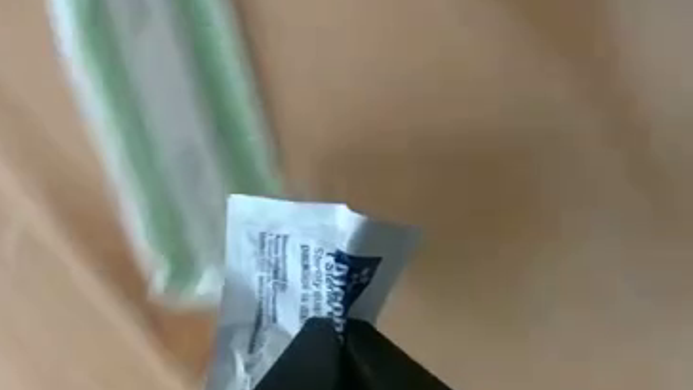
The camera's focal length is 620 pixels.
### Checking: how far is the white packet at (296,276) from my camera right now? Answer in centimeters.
approximately 10.4 centimeters

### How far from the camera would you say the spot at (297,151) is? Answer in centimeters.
approximately 12.3 centimeters

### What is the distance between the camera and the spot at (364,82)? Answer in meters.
approximately 0.118 meters

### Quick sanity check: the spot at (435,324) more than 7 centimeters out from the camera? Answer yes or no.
yes

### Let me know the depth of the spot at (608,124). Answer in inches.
approximately 4.5 inches

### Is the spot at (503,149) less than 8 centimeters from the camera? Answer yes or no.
no

